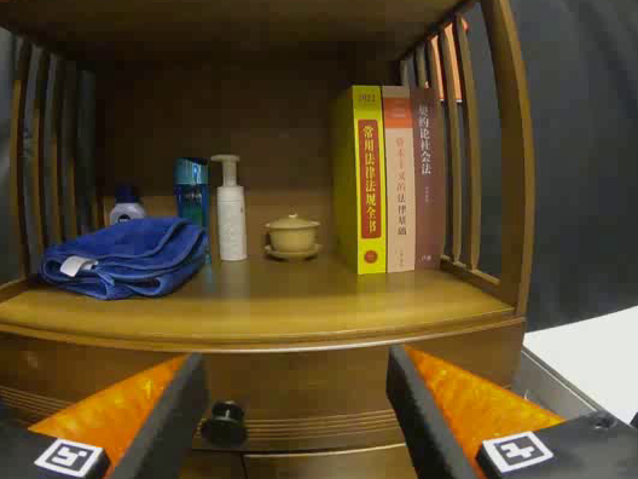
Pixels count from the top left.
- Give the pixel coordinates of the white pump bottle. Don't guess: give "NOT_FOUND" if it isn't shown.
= (231, 208)
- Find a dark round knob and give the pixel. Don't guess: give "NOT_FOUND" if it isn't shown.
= (226, 423)
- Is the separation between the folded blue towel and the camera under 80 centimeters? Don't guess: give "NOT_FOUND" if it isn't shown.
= yes
